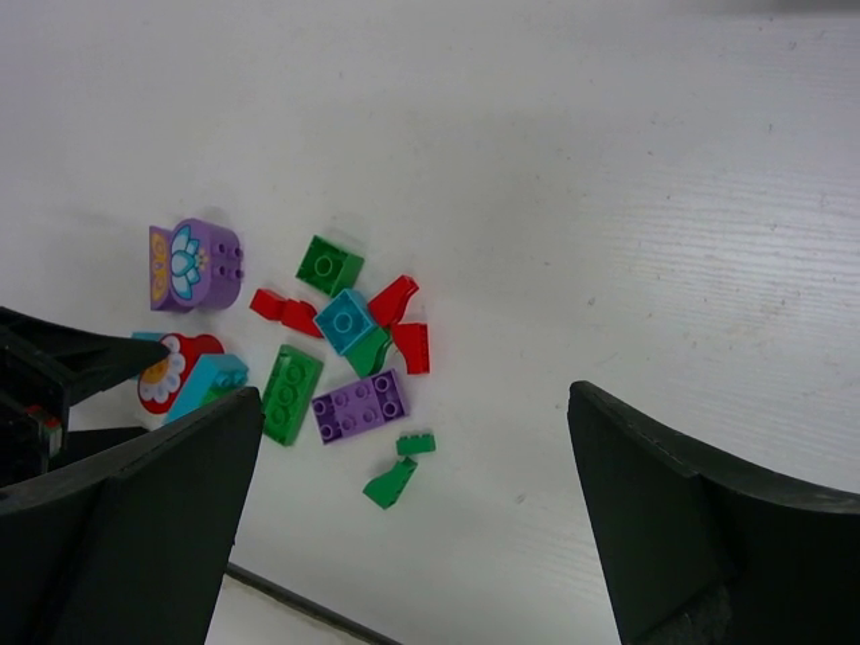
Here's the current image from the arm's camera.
### By how much, and which way, is the purple brick at pixel x=368, y=403 off to the side of the gripper? Give it in cm.
3.4 left

### how far ahead of the gripper tips is the purple brick at pixel x=368, y=403 along its axis
Give it in cm. Digits only.
9.6

### Which way to the green brick at pixel x=293, y=376 from the tool tip, left or right?
left

### how far do I still have to push forward to be even with the green brick at pixel x=293, y=376
Give it in cm. Digits only.
13.0

